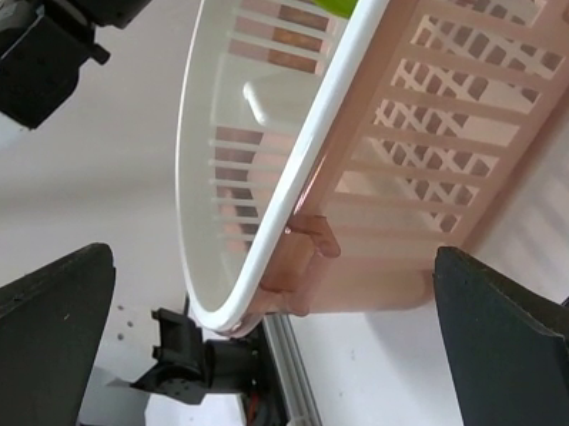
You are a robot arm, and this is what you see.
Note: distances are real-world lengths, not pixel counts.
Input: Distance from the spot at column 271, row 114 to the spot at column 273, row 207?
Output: 24.5 cm
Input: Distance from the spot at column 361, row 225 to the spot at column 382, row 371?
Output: 19.8 cm
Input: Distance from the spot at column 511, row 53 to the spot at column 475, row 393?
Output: 21.1 cm
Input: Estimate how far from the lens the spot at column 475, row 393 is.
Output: 11.6 cm
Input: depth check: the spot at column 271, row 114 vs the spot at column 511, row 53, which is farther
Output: the spot at column 271, row 114
